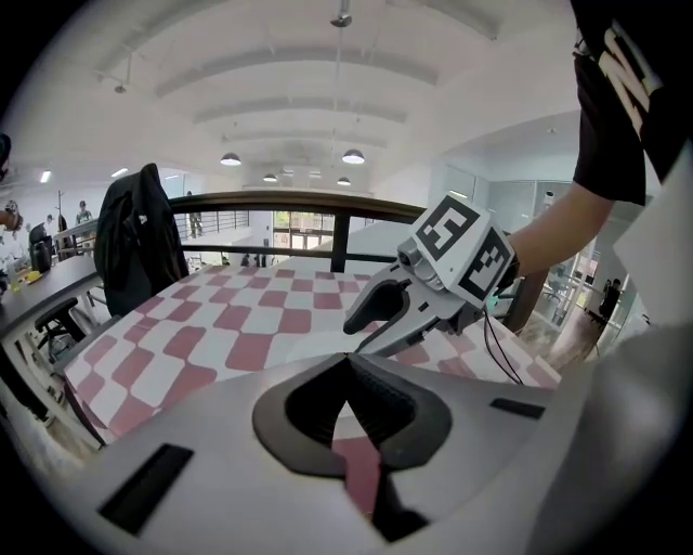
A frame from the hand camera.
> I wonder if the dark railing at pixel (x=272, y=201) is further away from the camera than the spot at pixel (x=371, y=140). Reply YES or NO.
NO.
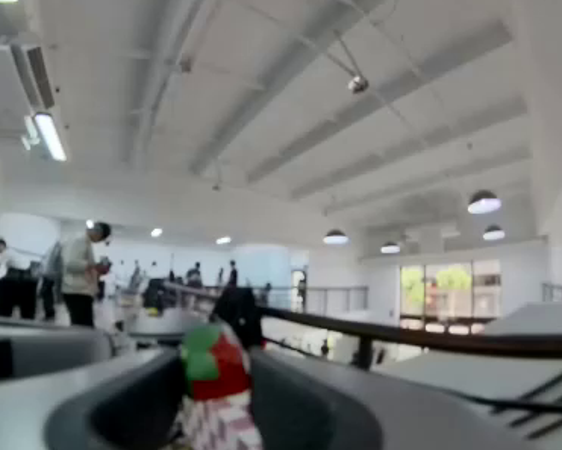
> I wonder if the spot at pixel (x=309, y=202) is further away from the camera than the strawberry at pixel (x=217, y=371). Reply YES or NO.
YES.
